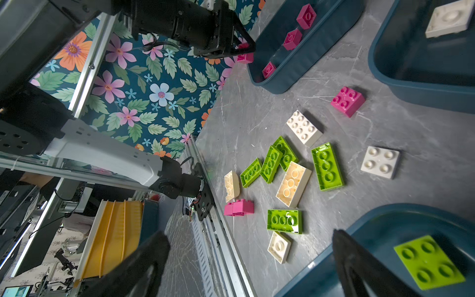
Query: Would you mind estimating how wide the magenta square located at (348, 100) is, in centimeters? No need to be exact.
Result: Approximately 4 centimeters.
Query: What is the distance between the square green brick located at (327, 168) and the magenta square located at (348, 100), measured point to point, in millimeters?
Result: Approximately 99 millimeters.
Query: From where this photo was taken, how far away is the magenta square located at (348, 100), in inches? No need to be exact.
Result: Approximately 10 inches.
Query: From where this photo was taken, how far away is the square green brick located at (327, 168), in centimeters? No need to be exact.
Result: Approximately 25 centimeters.
